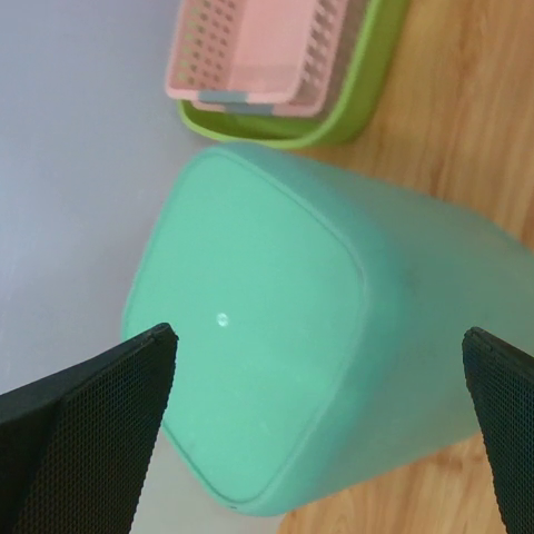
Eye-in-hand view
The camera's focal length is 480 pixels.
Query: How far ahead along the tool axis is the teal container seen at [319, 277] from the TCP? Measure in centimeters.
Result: Looks like 6.0 cm.
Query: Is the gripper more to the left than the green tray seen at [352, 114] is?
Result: Yes.
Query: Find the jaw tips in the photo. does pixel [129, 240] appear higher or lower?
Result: In the photo, pixel [129, 240] appears higher than the jaw tips.
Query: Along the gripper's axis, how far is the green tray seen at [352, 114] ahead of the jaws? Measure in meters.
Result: 0.340 m.
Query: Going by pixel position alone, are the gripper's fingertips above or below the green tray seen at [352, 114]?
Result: In the 2D image, the gripper's fingertips are below the green tray seen at [352, 114].
